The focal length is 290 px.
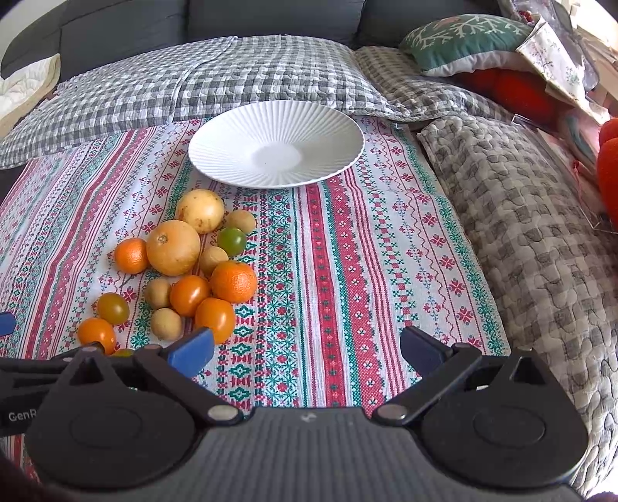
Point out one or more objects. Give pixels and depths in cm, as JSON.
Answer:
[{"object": "green cushion", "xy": [464, 39], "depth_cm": 34.9}, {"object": "folded quilt", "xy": [533, 239], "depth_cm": 22.5}, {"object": "cloth", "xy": [340, 251], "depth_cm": 27.0}, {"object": "empty white ribbed plate", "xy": [232, 128], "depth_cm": 35.7}]

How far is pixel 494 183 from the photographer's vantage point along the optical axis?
0.279m

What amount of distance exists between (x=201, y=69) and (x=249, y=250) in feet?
1.401

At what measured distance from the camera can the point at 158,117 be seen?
0.397m

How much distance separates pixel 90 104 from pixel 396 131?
58.9 cm

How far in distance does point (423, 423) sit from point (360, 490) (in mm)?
22

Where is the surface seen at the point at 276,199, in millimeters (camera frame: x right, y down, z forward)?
(-32, -68, 303)

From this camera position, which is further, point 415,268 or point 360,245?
point 360,245

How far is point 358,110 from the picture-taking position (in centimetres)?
38.6

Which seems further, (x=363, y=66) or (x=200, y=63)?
(x=363, y=66)

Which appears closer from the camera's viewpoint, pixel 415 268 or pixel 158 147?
pixel 415 268

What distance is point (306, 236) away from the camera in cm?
27.7

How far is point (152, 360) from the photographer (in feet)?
0.247

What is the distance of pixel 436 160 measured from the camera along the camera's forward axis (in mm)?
357

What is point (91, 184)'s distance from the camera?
32.1cm

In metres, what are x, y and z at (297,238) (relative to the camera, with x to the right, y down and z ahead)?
(-0.009, -0.023, 0.274)

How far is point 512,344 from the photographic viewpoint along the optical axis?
8.55 inches

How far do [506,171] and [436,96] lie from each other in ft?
0.647
